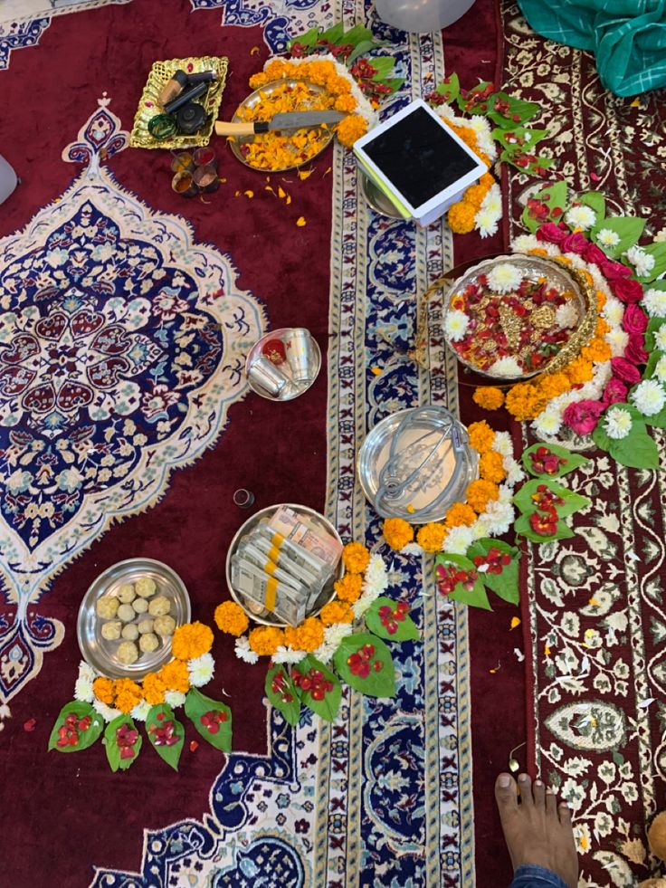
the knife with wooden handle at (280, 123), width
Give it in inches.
1.3 in.

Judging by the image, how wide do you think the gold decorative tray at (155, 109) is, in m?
0.210 m.

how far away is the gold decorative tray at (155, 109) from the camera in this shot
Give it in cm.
197.7 cm.

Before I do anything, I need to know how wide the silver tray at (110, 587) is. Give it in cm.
25.0 cm.

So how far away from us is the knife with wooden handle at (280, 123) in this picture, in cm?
182.3 cm.

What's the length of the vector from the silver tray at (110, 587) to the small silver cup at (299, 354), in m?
0.609 m.

